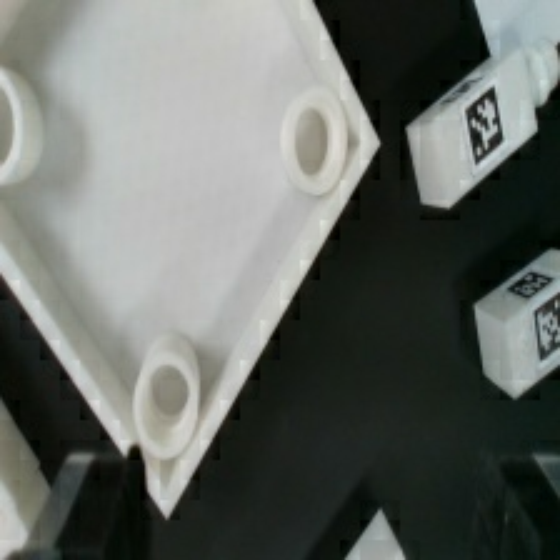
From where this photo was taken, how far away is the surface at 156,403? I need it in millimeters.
225mm

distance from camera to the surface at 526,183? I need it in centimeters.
27.2cm

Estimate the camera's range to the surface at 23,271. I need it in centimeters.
19.9cm

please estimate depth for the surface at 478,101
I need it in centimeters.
22.7cm

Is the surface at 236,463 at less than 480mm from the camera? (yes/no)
Yes

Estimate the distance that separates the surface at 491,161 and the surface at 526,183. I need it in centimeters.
6.1cm

